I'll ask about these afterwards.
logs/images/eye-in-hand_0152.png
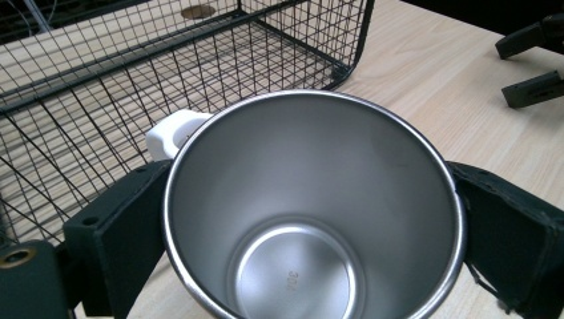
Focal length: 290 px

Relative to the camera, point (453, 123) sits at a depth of 268 mm.
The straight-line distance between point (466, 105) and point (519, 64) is 117 mm.
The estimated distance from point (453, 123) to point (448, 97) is 42 mm.
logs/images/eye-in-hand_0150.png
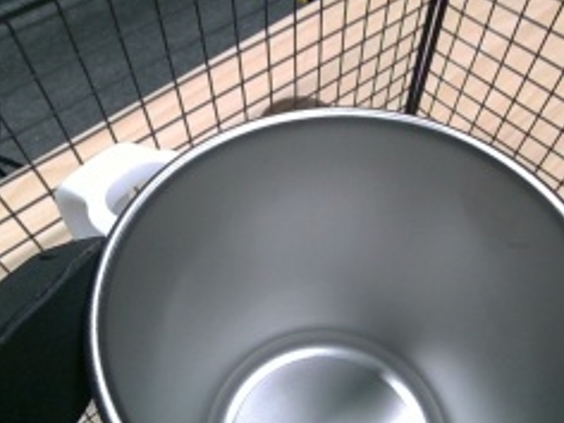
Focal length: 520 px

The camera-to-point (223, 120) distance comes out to 339 mm.
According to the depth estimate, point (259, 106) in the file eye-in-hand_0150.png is 348 mm from the camera.
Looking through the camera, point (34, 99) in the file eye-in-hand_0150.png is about 1316 mm away.
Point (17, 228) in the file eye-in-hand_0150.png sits 293 mm from the camera.
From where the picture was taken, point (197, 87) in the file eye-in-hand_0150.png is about 362 mm away.
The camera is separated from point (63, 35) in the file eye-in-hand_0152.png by 378 mm.
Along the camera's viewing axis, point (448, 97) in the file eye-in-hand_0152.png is 294 mm out.
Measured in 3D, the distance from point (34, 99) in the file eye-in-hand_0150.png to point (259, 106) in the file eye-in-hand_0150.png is 1157 mm.
